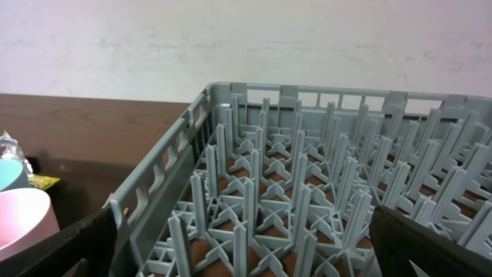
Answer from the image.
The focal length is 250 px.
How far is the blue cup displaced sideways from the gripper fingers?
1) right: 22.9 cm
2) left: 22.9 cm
2)
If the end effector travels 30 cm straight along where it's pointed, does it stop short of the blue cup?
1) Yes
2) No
2)
